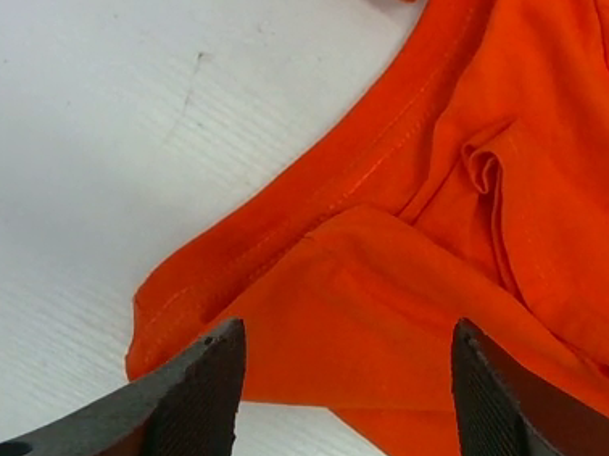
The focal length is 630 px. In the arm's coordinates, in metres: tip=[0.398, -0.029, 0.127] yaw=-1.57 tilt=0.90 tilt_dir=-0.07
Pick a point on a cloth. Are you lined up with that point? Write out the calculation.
Cloth: pixel (550, 178)
Spot straight below the gripper: (328, 339)
Offset right in the image ≈ 0.091 m
Offset up in the image ≈ 0.066 m
Image right, in the arm's axes = (cos(yaw), sin(yaw)) = (cos(-1.57), sin(-1.57)) = (0.001, -1.000)
Image up, in the arm's axes = (-sin(yaw), cos(yaw)) = (1.000, 0.001)
Move = offset right * image right + offset up * image up = 0.091 * (0.001, -1.000) + 0.066 * (1.000, 0.001) = (0.066, -0.091) m
Target = tip + move = (0.398, -0.029) + (0.066, -0.091) = (0.464, -0.120) m
Length of the move = sqrt(0.066^2 + (-0.091)^2) = 0.112 m
Lined up (within 0.02 m)? 0.112 >= 0.02, so no
